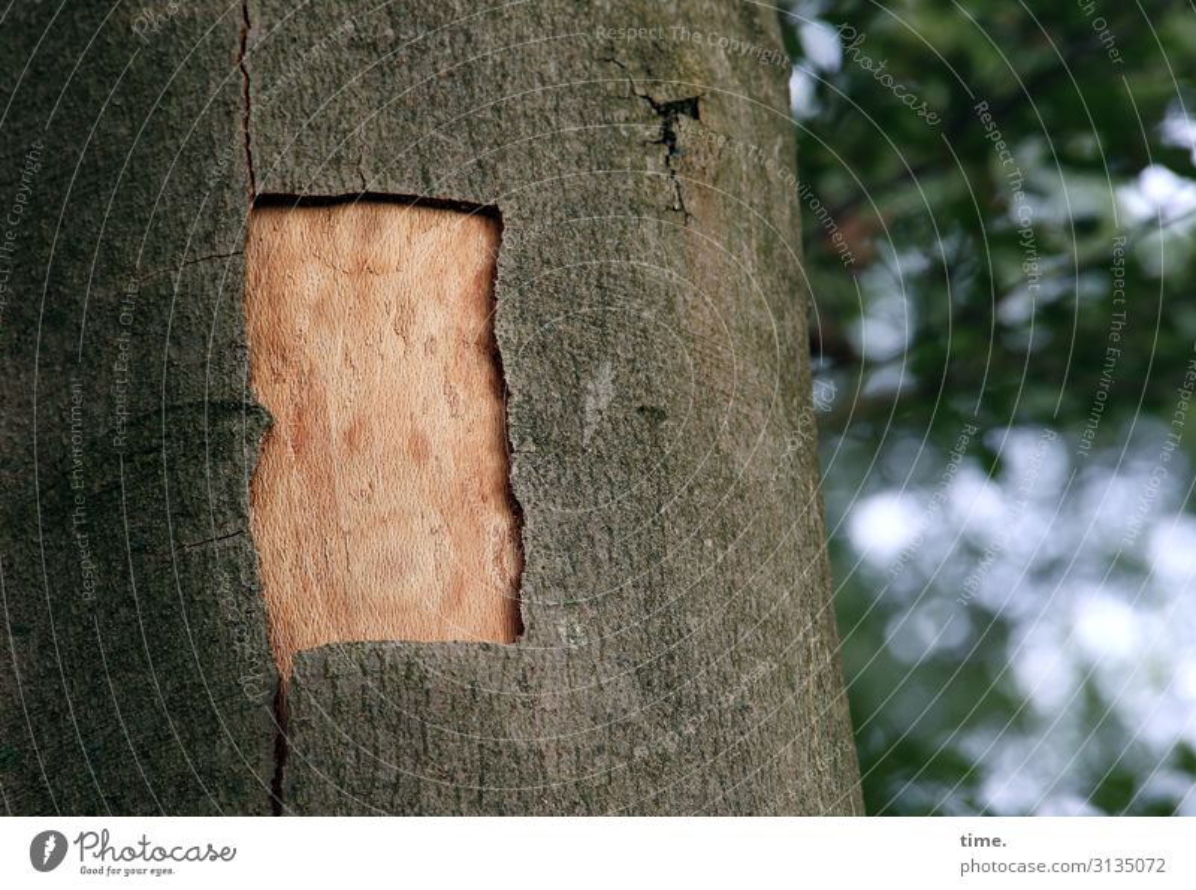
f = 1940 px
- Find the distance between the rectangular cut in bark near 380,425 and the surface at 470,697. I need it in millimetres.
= 128
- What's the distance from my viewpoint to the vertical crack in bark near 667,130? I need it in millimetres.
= 906
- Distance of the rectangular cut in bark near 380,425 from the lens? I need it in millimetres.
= 858
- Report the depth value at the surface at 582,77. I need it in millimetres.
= 899
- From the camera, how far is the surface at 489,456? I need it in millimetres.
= 856
